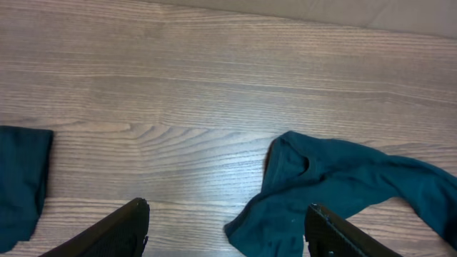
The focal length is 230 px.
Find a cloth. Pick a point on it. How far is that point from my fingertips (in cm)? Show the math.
Where the fingertips would meet: pixel (227, 211), depth ~ 9.5 cm
Cloth: pixel (26, 143), depth ~ 32.6 cm
Ahead = object depth - fingertip depth = 32.6 - 9.5 = 23.1 cm
Right of the fingertips ~ -28.8 cm
Down from the fingertips ~ -1.4 cm
Total distance = sqrt(ahead**2 + right**2 + down**2) = sqrt(23.1**2 + (-28.8)**2 + (-1.4)**2) = 36.9 cm
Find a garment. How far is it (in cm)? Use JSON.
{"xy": [332, 172], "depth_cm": 39.2}
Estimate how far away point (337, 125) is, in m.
0.44
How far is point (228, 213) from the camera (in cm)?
37.2
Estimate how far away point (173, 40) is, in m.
0.45
